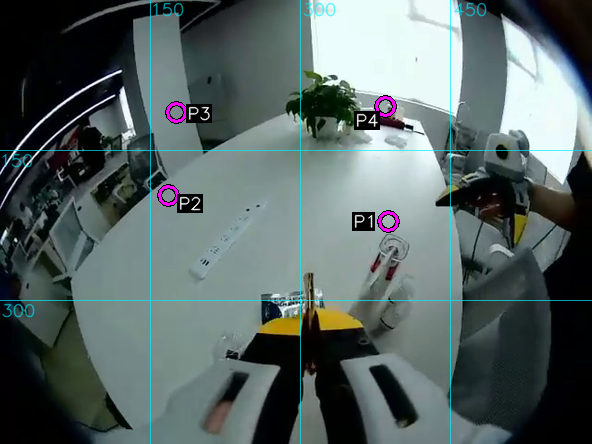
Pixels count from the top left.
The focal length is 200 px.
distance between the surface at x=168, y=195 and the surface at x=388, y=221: 0.813 metres
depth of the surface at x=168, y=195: 0.677 metres
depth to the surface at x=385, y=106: 1.815 metres
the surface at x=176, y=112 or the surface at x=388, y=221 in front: the surface at x=388, y=221
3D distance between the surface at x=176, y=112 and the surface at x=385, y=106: 2.684 metres
